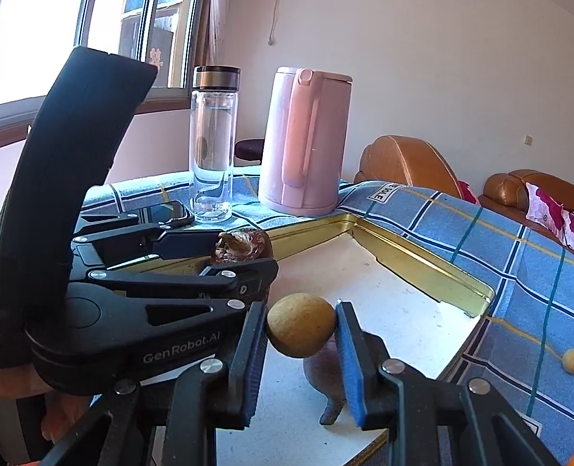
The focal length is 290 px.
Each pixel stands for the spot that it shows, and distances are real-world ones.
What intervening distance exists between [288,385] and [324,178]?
331mm

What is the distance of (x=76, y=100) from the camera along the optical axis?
0.054 meters

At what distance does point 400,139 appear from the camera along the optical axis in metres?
1.406

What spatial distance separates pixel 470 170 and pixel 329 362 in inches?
106.56

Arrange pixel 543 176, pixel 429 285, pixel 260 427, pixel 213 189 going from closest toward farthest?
1. pixel 260 427
2. pixel 429 285
3. pixel 213 189
4. pixel 543 176

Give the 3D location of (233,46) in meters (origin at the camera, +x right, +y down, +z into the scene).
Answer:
(-0.492, -1.657, 2.160)

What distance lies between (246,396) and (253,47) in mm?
2675

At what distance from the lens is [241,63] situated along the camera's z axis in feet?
7.298

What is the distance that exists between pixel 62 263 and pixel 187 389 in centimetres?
5.0

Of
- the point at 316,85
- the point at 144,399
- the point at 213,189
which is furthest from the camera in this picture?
the point at 213,189

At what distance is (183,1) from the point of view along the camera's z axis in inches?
63.48

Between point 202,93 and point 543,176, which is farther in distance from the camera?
point 543,176

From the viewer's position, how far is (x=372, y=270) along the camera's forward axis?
307 mm

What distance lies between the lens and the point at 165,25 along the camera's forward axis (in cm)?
160.1

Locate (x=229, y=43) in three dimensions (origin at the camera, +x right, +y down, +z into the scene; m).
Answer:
(-0.528, -1.690, 2.152)

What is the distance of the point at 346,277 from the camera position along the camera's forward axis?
292mm

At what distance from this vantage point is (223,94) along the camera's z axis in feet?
1.118

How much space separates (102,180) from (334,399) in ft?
0.515

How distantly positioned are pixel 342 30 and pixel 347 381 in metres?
2.601

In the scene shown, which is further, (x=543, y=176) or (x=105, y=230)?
(x=543, y=176)

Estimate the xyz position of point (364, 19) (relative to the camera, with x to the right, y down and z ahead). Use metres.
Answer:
(0.624, -1.793, 1.883)

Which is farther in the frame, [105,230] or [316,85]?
[316,85]

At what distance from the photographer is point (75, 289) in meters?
0.082
